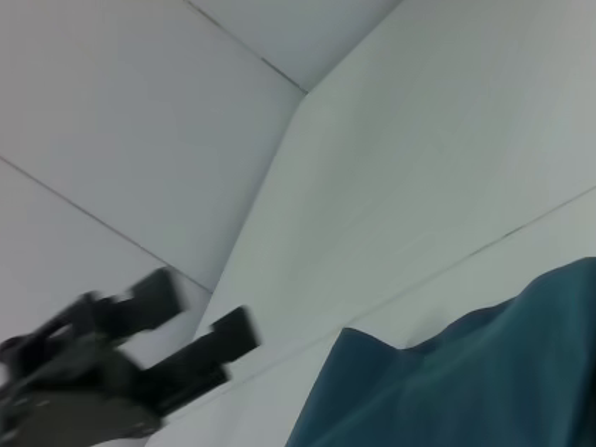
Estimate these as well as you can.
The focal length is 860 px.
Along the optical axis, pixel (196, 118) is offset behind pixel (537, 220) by 69.9 centimeters.
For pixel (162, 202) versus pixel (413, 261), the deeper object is pixel (162, 202).
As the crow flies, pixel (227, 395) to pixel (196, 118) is 51.2 centimeters.
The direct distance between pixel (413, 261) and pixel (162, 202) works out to 57.7 centimeters.
